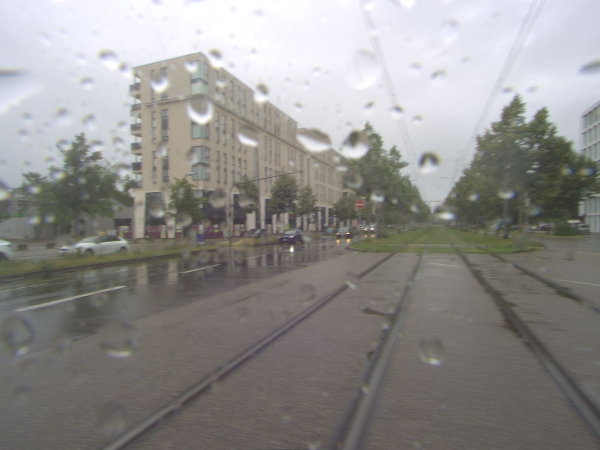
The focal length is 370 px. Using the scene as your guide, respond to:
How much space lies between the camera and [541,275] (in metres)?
11.1

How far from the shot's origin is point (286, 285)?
30.6ft

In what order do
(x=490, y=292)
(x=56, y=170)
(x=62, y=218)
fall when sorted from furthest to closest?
1. (x=62, y=218)
2. (x=56, y=170)
3. (x=490, y=292)

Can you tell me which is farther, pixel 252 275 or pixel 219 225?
pixel 219 225

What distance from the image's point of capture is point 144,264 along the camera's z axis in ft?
67.8

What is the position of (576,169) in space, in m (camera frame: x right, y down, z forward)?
(36.48, -7.04, 51.07)

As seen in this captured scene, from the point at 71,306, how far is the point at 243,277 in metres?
4.95

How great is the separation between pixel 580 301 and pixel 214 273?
967cm

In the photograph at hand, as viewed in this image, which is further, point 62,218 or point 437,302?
point 62,218

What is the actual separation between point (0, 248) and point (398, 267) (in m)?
17.4

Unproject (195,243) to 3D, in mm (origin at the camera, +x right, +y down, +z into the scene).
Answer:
(-8896, 1522, 30639)

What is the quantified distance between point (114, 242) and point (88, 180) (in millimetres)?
6673

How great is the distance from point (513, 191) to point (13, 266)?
3805cm

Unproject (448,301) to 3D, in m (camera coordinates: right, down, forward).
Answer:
(2.87, 1.42, 7.28)

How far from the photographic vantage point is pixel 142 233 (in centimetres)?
5527

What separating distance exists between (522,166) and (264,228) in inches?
1921

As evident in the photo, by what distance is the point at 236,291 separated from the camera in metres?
8.54

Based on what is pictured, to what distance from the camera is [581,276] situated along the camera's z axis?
429 inches

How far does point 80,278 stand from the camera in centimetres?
1819

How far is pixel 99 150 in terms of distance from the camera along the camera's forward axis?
61.7ft

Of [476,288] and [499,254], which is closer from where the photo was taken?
[476,288]

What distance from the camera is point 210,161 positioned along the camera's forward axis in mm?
53342

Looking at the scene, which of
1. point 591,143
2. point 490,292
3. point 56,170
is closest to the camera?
point 490,292
